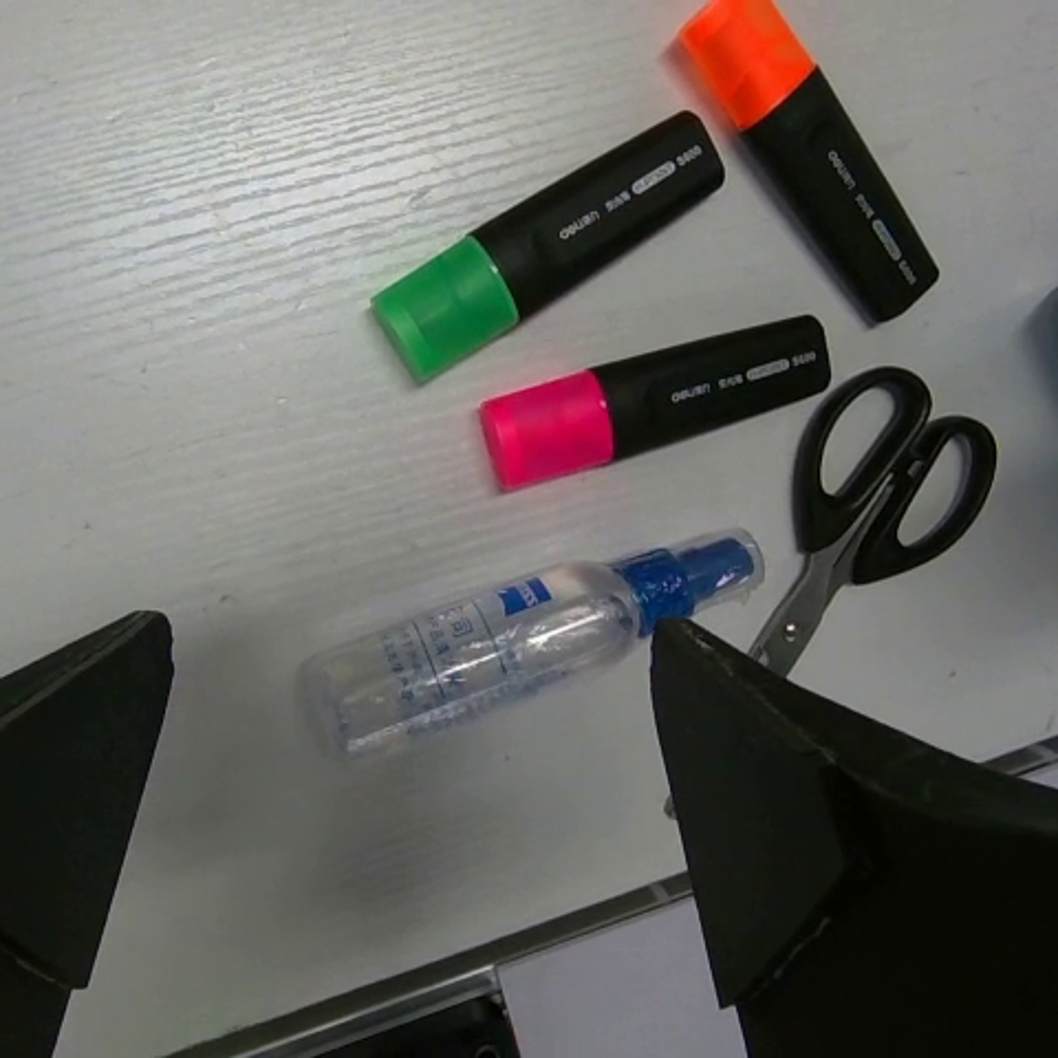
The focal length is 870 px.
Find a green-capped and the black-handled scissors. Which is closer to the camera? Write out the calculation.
Green-capped: pixel (450, 307), depth ≈ 22.7 cm
Black-handled scissors: pixel (847, 530), depth ≈ 27.2 cm
Depths: 22.7 < 27.2
Answer: green-capped
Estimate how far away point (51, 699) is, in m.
0.106
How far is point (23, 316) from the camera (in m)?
0.224
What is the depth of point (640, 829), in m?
0.282
